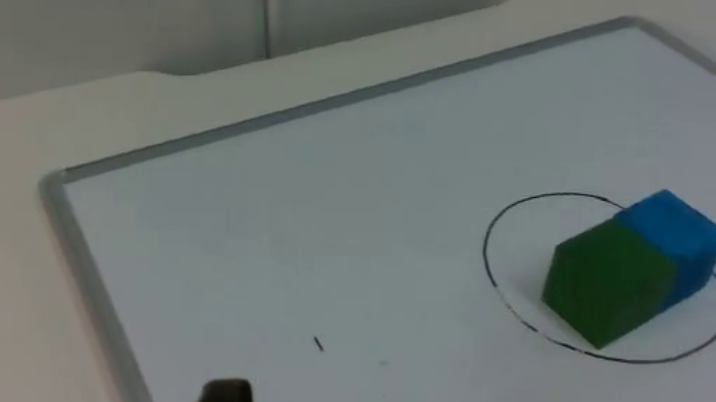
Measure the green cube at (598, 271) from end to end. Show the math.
Real size ≈ 7.1 cm
Opposite edges: (564, 241), (651, 318)
Apparent size = √((651 − 564)² + (318 − 241)²) = 116 px
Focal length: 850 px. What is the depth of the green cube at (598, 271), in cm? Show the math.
Depth = focal length × real size ÷ apparent size = 850 × 7.1 ÷ 116 = 52.0 cm
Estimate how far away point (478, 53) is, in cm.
78.4
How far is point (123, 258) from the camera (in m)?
0.58
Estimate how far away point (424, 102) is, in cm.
71.6
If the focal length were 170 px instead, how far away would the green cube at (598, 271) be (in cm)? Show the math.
Depth = focal length × real size ÷ apparent size = 170 × 7.1 ÷ 116 = 10.4 cm
